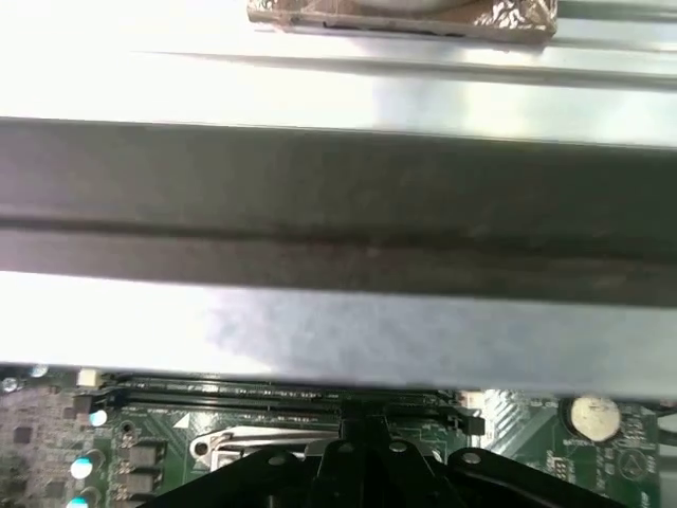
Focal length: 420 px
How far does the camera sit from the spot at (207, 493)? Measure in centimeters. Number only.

8.8

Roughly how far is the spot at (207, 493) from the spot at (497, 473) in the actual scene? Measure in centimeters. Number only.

6.7

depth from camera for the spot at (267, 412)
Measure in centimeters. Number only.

17.3

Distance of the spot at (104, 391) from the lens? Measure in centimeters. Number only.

16.0

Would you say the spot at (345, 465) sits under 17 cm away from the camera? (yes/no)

yes

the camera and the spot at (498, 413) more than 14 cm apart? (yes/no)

yes

